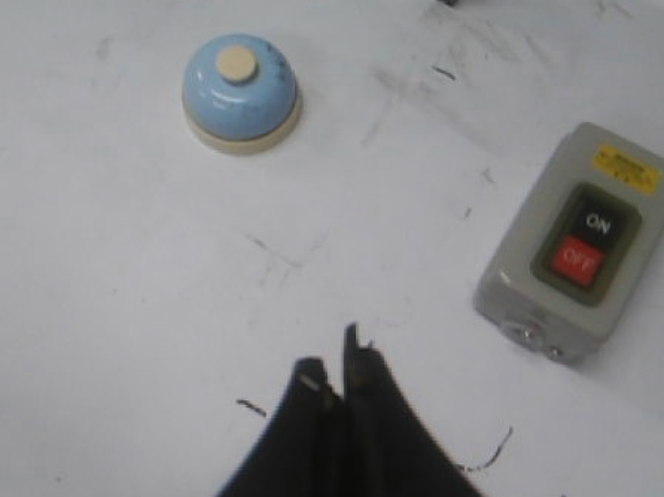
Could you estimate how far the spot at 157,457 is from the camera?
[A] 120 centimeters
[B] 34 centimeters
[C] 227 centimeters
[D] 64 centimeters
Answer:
B
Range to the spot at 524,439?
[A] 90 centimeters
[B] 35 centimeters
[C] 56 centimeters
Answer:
B
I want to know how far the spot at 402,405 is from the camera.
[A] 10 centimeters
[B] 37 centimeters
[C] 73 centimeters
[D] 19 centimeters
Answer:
A
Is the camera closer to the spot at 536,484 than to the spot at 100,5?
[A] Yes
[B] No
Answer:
A
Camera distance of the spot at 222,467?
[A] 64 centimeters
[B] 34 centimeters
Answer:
B
